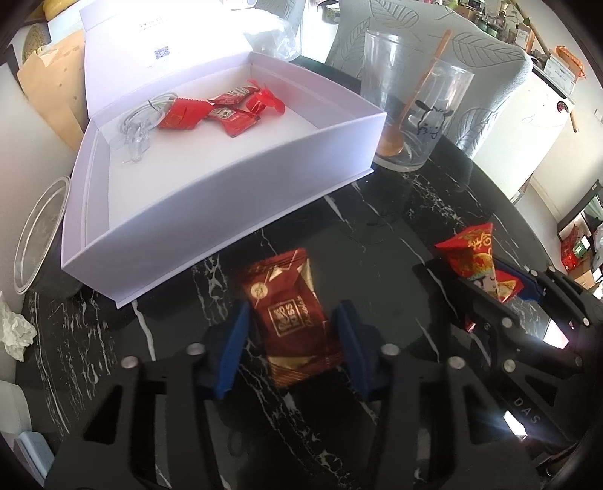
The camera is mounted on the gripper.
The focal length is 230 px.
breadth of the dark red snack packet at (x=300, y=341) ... 3.4 centimeters
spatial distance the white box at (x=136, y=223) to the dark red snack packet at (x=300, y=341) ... 10.0 centimeters
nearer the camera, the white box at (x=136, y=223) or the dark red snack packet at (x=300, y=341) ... the white box
